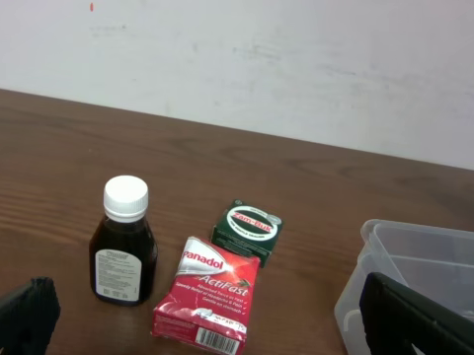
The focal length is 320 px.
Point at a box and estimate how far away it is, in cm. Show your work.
Pixel: (246, 231)
Edge pixels: (220, 218), (275, 244)
Size in pixels = √((275 − 220)² + (244 − 218)²) = 61 px
Actual size ≈ 6.2 cm
Distance from the camera = focal length × actual size ÷ size in pixels = 320 × 6.2 ÷ 61 = 32.5 cm
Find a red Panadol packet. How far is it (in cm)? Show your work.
Pixel: (202, 311)
Edge pixels: (173, 286), (250, 307)
Size in pixels = √((250 − 173)² + (307 − 286)²) = 80 px
Actual size ≈ 6.1 cm
Distance from the camera = focal length × actual size ÷ size in pixels = 320 × 6.1 ÷ 80 = 24.4 cm
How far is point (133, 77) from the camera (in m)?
0.574
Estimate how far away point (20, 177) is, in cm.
38.8
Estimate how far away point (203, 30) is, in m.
0.528
